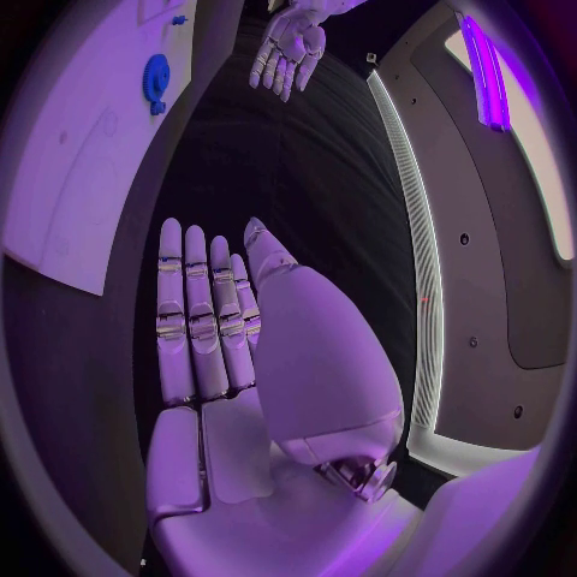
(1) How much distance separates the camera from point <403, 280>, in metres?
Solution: 0.976 metres
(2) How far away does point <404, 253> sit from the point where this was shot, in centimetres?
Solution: 103.7 centimetres
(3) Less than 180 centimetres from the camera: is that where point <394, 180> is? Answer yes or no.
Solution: Yes
